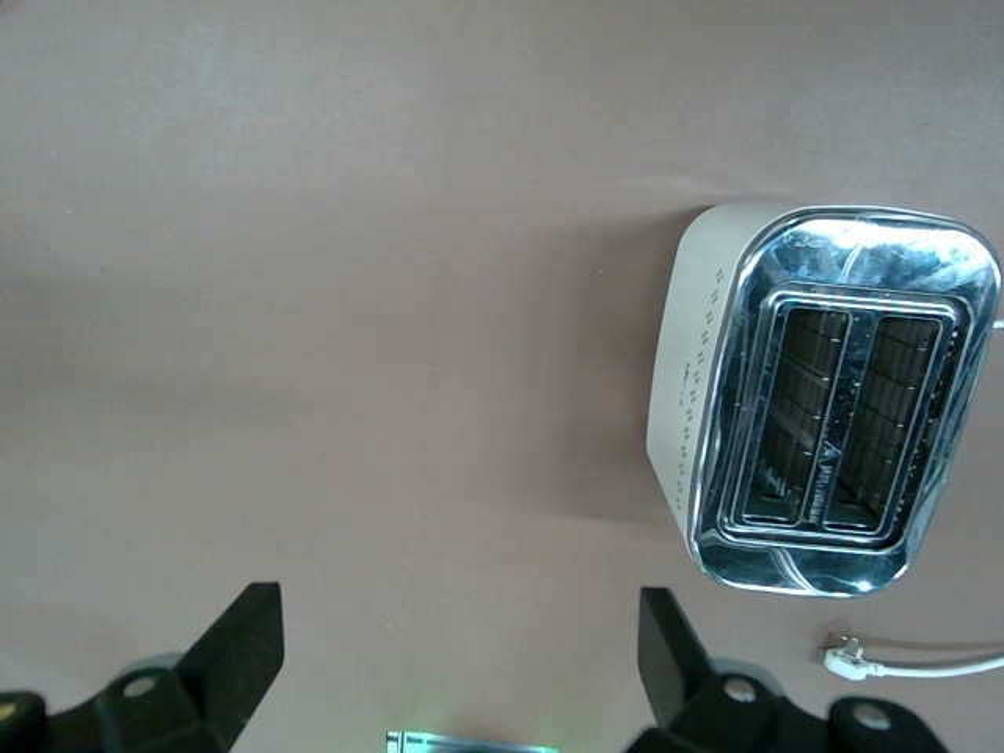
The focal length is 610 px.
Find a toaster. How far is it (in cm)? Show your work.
Pixel: (824, 336)
Endpoints: (777, 591), (849, 207)
Apparent span = √((849 − 777)² + (591 − 207)²) = 391 px
Physical span ≈ 24.4 cm
Depth = focal length × physical span ÷ apparent span = 610 × 24.4 ÷ 391 = 38.1 cm
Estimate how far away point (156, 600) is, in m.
0.640
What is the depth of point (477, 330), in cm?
53.9
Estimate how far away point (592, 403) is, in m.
0.554
